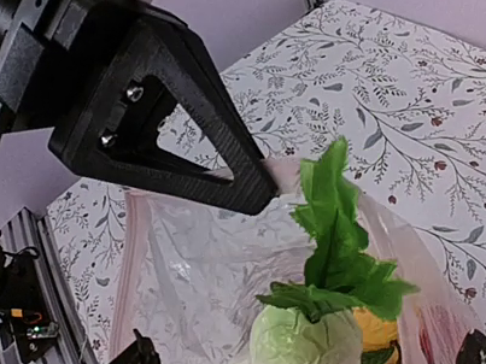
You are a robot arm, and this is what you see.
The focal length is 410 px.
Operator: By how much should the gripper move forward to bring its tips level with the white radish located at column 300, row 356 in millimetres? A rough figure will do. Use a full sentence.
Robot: The fingertips would come level with the white radish located at column 300, row 356 after a forward move of 28 mm.
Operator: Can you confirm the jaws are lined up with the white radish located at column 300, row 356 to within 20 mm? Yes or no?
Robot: no
